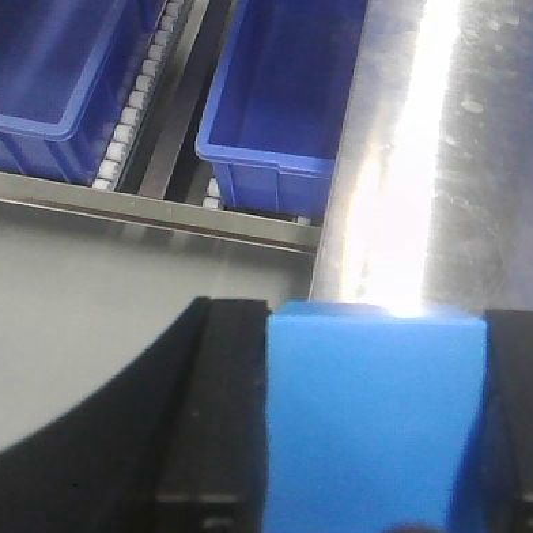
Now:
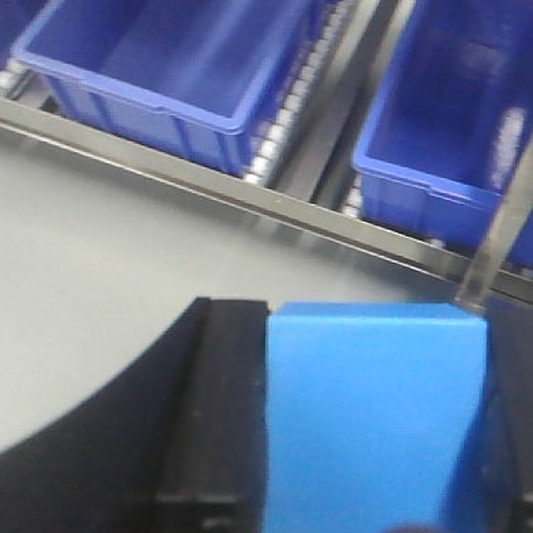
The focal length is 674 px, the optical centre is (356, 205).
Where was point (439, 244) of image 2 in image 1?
[305, 221]
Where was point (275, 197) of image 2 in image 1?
[128, 200]
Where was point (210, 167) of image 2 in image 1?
[52, 179]
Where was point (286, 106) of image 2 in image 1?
[130, 104]
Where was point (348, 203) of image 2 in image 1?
[208, 194]
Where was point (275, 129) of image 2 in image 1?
[121, 130]
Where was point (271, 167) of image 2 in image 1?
[120, 170]
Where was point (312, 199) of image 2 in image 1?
[166, 195]
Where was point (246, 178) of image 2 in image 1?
[95, 185]
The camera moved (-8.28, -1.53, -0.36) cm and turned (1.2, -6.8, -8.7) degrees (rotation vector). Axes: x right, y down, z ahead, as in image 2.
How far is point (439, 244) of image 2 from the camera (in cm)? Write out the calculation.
Match in image 1: (305, 221)
Lens distortion: small
With the camera's turn undone = (305, 221) rotated by (-1.2, 6.8, 8.7) degrees = (382, 233)
Disparity in x = 382 - 439 = -57 px
Pixels from centre = 382 - 356 = 26 px
Depth = (focal length * move right - pixels from centre * move ahead) / disparity = (674 * (-8.28) - 26 * (-0.36)) / (-57) = (-5580.72 - (-9.36)) / (-57) = -5571.36 / (-57) = 97.7 cm
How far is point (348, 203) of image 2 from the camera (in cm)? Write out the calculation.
Match in image 1: (208, 194)
Lens distortion: small
With the camera's turn undone = (208, 194) rotated by (-1.2, 6.8, 8.7) degrees = (292, 192)
Disparity in x = 292 - 348 = -56 px
Pixels from centre = 292 - 356 = -64 px
Depth = (focal length * move right - pixels from centre * move ahead) / disparity = (674 * (-8.28) - (-64) * (-0.36)) / (-56) = (-5580.72 - 23.04) / (-56) = -5603.76 / (-56) = 100.1 cm
